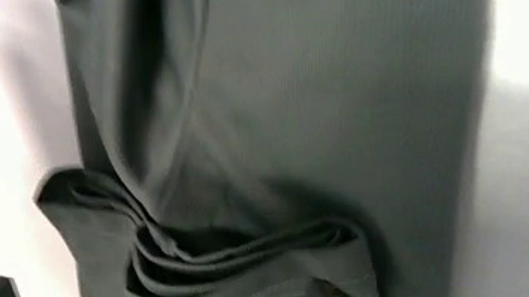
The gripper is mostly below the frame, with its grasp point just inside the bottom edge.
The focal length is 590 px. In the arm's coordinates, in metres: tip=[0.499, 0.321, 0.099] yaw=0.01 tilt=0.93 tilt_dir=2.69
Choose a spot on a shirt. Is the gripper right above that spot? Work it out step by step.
Shirt: pixel (305, 36)
Spot straight below the gripper: (323, 212)
Offset right in the image ≈ -0.020 m
Offset up in the image ≈ 0.050 m
Image right, in the arm's axes = (cos(yaw), sin(yaw)) = (cos(0.01), sin(0.01)) = (1.000, 0.010)
Image up, in the arm's axes = (-sin(yaw), cos(yaw)) = (-0.010, 1.000)
Move = offset right × image right + offset up × image up = -0.020 × (1.000, 0.010) + 0.050 × (-0.010, 1.000) = (-0.021, 0.050) m
New position = tip + move = (0.499, 0.321) + (-0.021, 0.050) = (0.478, 0.371) m
Distance to move = √((-0.021)² + 0.050²) = 0.054 m
Lined up (within 0.02 m)? 0.054 ≥ 0.02, so no
